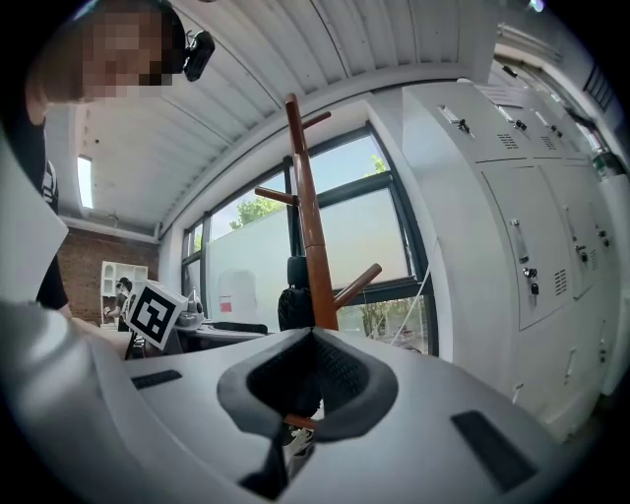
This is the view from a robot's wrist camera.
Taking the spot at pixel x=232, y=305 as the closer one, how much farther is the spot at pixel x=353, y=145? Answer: 48cm
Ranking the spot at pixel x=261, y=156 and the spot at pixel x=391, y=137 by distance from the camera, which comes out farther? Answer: The spot at pixel x=261, y=156
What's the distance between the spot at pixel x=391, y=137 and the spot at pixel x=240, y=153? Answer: 151cm
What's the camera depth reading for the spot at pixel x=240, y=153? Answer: 138cm
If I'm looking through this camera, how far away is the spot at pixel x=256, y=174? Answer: 165cm
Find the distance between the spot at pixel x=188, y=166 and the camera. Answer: 150cm
